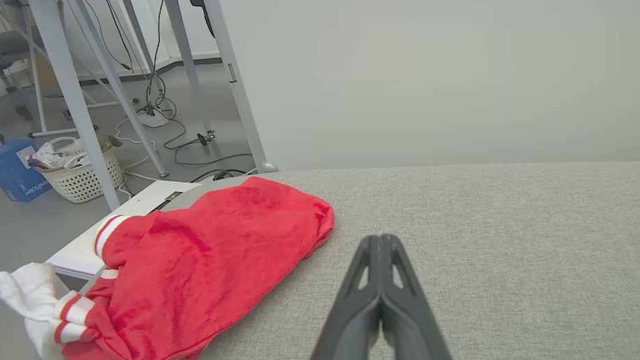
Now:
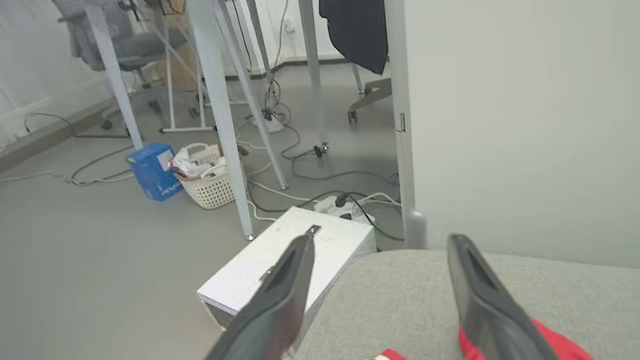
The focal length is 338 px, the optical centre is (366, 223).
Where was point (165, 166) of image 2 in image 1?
[25, 162]
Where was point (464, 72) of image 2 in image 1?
[271, 19]
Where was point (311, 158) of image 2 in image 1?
[195, 146]
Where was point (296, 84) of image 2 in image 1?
[182, 83]
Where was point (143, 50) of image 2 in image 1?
[2, 48]
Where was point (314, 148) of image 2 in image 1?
[198, 137]
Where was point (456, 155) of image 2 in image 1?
[285, 101]
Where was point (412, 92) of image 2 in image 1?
[233, 42]
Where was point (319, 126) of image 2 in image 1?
[203, 116]
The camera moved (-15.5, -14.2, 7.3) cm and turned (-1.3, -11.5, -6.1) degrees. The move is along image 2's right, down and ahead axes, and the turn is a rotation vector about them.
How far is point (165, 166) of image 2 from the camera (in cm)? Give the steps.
Same point in image 1: (25, 162)
Lens distortion: too large to triangulate
Estimated depth ≈ 134.5 cm
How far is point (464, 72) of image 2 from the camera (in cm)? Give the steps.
Same point in image 1: (271, 19)
Lens distortion: small
With the camera's turn undone = (271, 19) rotated by (1.3, 11.5, 6.1) degrees = (362, 9)
Shift in x = 362 - 464 = -102 px
Pixels from centre = 362 - 366 = -4 px
Depth = (focal length × move right - pixels from centre × move ahead) / shift = (338 × (-15.5) - (-4) × 7.3) / (-102) = (-5239 - (-29.2)) / (-102) = -5209.8 / (-102) = 51.1 cm
